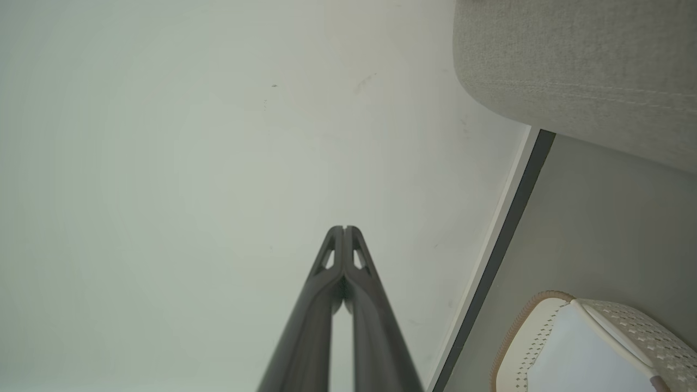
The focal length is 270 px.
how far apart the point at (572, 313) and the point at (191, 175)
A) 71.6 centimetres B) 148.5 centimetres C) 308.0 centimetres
A) 71.6 centimetres
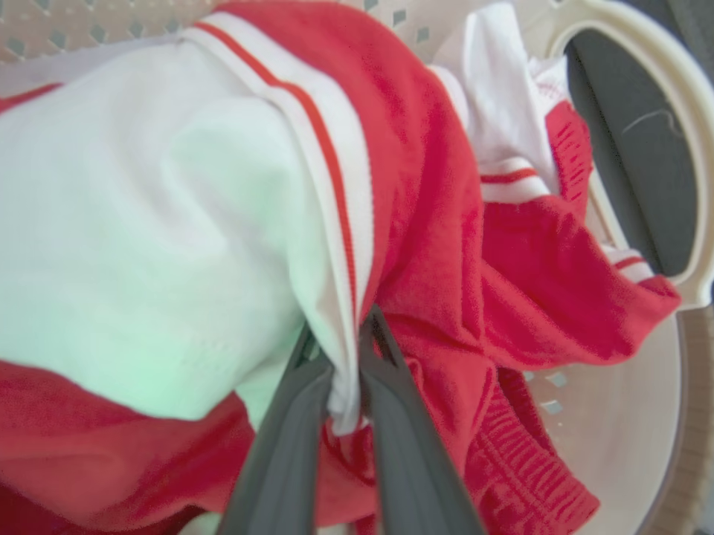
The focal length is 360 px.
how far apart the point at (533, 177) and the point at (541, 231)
1.9 centimetres
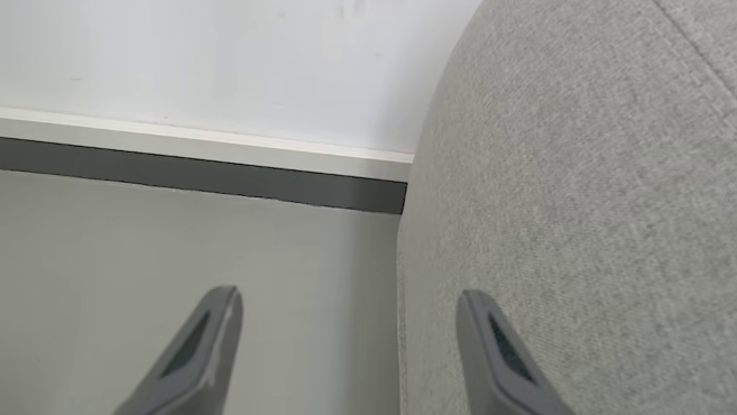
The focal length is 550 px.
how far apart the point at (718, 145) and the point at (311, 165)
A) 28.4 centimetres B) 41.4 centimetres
B) 41.4 centimetres
